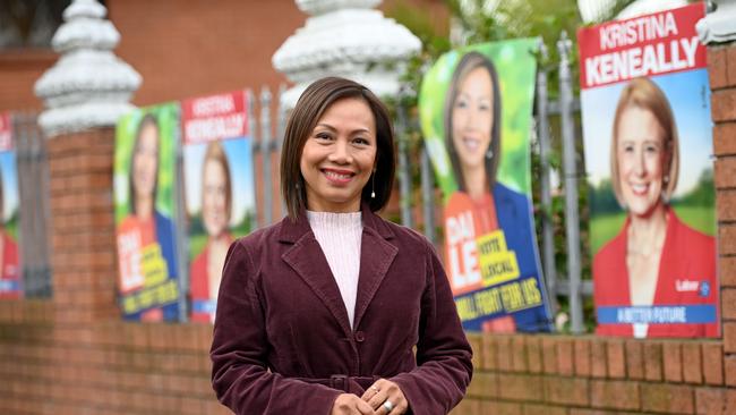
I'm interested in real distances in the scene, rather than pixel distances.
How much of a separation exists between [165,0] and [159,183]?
7787mm

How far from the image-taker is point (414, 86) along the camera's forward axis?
22.5 feet

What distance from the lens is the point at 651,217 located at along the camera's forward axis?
18.0ft

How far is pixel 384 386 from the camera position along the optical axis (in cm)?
328

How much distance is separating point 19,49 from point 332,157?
12959mm

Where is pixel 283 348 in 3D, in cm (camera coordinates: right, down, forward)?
(-19, 32, 342)

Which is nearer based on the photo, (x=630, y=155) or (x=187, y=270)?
(x=630, y=155)

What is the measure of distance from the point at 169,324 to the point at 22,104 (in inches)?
311

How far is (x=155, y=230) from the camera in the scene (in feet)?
27.9

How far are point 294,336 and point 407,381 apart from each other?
275 millimetres

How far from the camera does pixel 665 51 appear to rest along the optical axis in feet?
17.7

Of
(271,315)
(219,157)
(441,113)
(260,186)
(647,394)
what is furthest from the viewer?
(260,186)

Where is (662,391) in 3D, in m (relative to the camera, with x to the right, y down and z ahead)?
(1.05, 0.65, 5.35)

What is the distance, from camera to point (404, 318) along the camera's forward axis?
3.46m

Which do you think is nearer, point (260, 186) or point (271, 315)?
point (271, 315)

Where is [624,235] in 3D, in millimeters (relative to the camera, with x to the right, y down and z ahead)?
(957, 103, 5633)

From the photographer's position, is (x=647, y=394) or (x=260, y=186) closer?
(x=647, y=394)

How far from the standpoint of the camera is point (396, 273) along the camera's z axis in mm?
3494

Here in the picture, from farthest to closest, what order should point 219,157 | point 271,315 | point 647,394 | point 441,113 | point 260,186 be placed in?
point 260,186 → point 219,157 → point 441,113 → point 647,394 → point 271,315

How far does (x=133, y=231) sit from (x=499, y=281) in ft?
10.4

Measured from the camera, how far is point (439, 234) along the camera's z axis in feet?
22.5

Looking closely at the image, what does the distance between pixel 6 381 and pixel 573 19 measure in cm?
488
